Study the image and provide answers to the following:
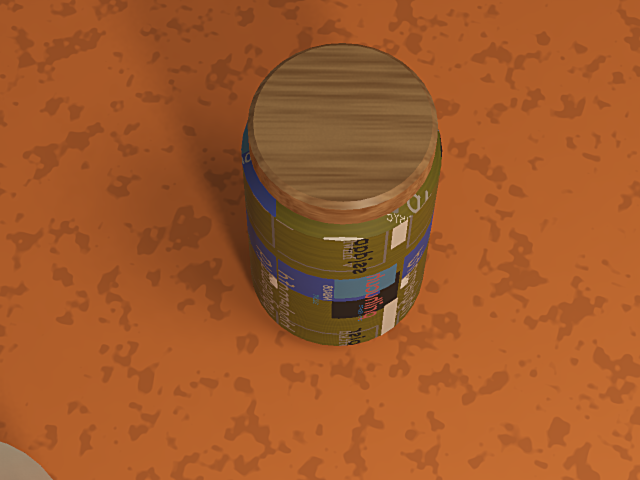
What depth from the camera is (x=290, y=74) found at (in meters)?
0.541

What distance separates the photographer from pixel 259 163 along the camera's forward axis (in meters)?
0.528

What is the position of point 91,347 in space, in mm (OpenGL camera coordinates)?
(-91, -43, -631)

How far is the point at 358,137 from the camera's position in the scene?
1.740ft

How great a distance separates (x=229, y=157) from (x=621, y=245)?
167mm

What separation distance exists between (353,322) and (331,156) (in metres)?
0.097

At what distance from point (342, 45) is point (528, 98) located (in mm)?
158

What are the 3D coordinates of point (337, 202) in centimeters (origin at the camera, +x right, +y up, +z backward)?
(0.6, 1.2, -52.0)

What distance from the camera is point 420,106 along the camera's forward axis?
1.757 feet

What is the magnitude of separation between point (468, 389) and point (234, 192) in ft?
0.420

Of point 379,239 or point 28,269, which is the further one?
point 28,269

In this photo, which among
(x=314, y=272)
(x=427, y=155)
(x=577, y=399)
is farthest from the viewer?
(x=577, y=399)

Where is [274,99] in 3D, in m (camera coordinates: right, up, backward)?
(-0.015, 0.048, -0.536)

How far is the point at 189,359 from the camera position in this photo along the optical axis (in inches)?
24.75

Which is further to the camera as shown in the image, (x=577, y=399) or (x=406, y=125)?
(x=577, y=399)

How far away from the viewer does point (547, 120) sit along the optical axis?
0.676 meters

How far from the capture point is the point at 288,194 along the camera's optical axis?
1.718 feet

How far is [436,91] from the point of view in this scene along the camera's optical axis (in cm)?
68.1

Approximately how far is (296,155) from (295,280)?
2.58 inches

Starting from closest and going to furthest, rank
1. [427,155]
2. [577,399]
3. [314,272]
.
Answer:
[427,155] → [314,272] → [577,399]

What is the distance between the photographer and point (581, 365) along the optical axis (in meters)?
0.629

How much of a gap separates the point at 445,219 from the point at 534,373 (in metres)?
0.075
